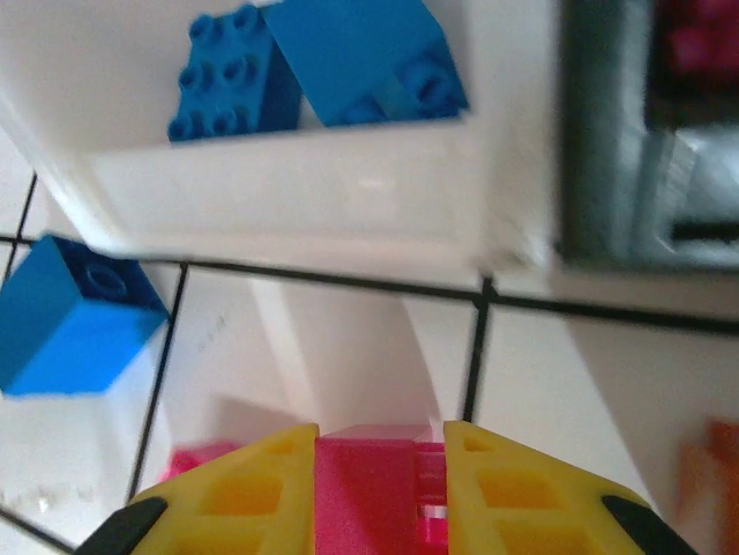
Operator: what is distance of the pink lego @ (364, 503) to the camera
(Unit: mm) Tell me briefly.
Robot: Looking through the camera, the pink lego @ (364, 503) is about 83 millimetres away.
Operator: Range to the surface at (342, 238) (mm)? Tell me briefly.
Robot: The surface at (342, 238) lies at roughly 95 millimetres from the camera.
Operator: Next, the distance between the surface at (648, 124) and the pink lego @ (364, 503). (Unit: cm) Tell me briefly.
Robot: A string stretched from the surface at (648, 124) to the pink lego @ (364, 503) would measure 7.6 centimetres.
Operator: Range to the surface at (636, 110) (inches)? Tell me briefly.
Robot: The depth of the surface at (636, 110) is 2.3 inches.
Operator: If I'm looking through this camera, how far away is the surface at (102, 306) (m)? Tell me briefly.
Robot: Measured from the camera, the surface at (102, 306) is 0.130 metres away.
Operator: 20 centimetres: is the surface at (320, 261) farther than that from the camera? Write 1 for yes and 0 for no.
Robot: 0
